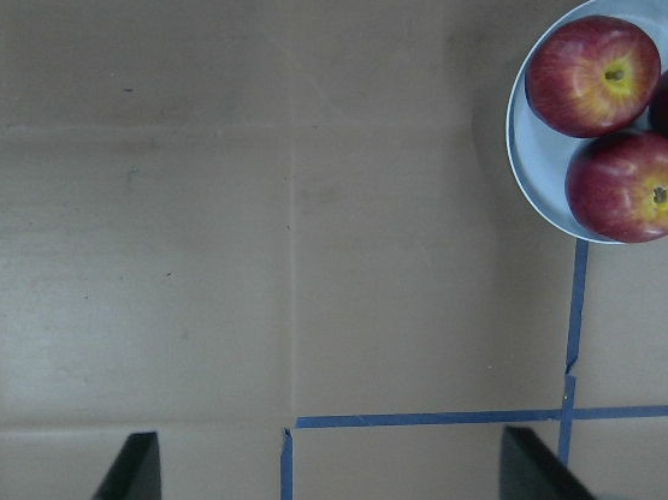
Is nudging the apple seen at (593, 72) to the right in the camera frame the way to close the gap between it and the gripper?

no

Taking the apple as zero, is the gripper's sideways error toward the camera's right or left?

left

